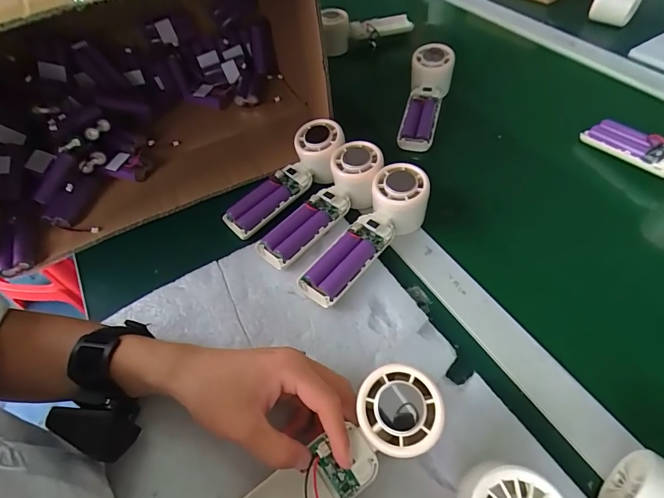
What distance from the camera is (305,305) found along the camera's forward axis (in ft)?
1.165

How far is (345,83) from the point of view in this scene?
74.9cm

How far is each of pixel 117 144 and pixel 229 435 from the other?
41.4cm

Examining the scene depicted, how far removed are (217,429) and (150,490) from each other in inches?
3.43

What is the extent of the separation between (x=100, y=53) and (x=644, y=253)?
2.402 feet

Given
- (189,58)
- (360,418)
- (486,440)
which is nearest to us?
(360,418)

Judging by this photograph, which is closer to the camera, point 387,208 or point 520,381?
point 520,381

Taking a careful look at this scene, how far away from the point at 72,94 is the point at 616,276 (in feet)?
2.390

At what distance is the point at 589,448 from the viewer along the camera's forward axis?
278 mm

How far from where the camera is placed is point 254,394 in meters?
0.248

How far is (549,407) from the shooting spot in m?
0.298

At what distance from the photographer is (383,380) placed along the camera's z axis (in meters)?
0.255

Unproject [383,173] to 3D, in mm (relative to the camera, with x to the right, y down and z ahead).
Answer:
(52, -76, 383)

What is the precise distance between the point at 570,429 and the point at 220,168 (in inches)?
17.81

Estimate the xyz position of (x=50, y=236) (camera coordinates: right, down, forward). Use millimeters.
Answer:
(-334, -14, 450)

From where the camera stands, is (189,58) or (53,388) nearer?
(53,388)

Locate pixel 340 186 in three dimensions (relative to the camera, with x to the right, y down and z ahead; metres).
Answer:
(0.009, -0.067, 0.407)

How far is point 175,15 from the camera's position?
0.522 metres

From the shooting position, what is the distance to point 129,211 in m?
0.444

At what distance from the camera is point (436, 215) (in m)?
0.544

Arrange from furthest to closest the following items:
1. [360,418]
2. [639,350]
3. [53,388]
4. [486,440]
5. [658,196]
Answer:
1. [639,350]
2. [658,196]
3. [53,388]
4. [486,440]
5. [360,418]

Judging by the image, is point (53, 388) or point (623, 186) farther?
point (623, 186)

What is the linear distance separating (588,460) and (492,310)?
0.127 metres
